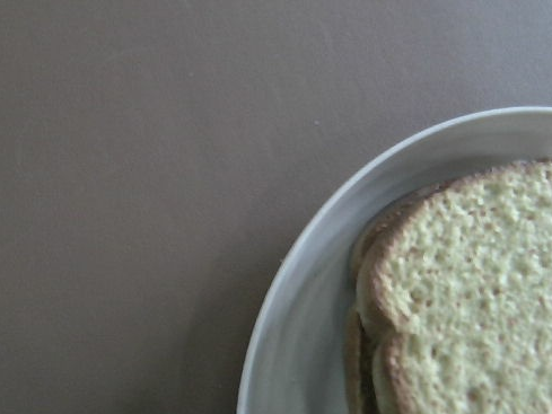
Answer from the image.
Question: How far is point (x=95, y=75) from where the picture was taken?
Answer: Approximately 17.9 cm.

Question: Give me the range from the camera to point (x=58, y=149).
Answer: That's 17.3 cm.

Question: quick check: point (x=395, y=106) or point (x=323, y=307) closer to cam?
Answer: That's point (x=323, y=307).

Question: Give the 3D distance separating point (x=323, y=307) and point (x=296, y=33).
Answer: About 9.9 cm apart.

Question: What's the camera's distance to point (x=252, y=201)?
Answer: 18.2 cm or so.

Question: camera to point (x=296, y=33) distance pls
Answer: Somewhere near 19.3 cm.

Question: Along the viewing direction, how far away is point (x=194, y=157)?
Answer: Its depth is about 18.1 cm.

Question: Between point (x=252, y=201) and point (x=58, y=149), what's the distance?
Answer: Best guess: 6.8 cm.

